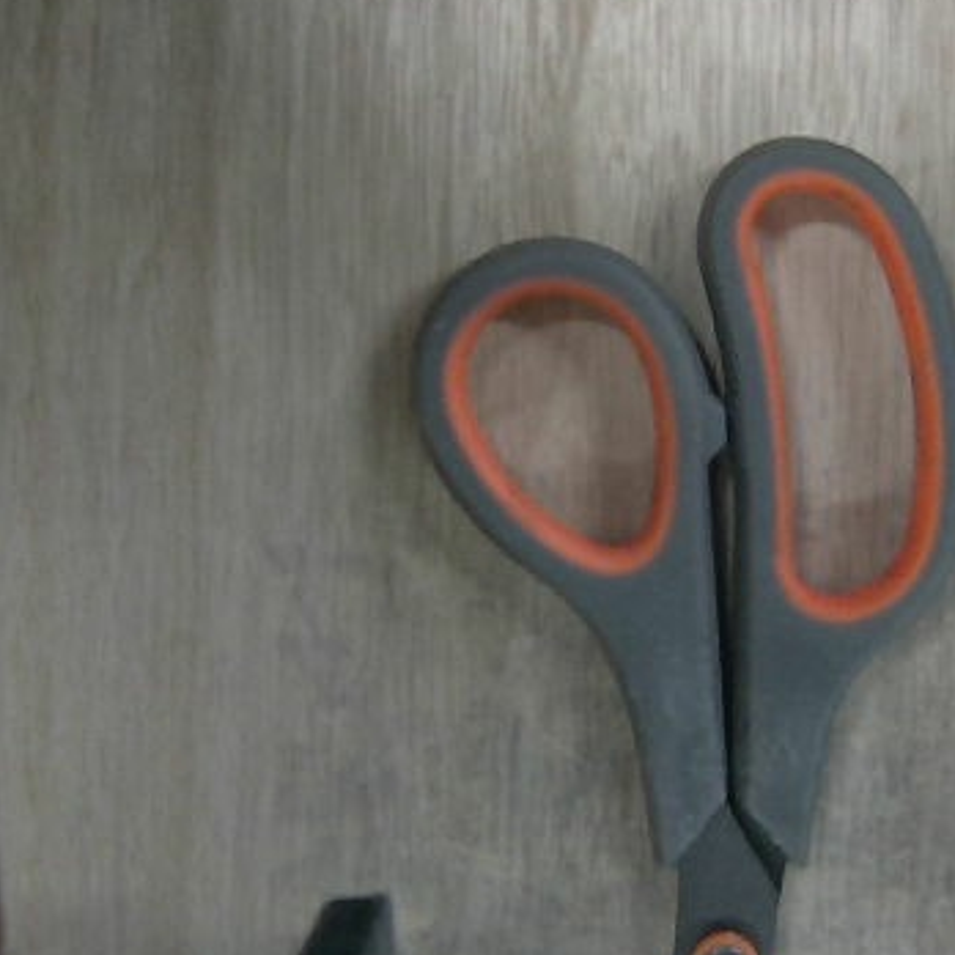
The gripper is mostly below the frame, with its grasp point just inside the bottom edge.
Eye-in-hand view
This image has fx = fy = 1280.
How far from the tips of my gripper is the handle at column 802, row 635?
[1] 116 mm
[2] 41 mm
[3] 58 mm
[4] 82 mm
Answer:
2
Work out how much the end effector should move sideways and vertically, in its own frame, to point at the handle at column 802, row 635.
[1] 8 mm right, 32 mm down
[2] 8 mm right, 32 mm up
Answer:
2
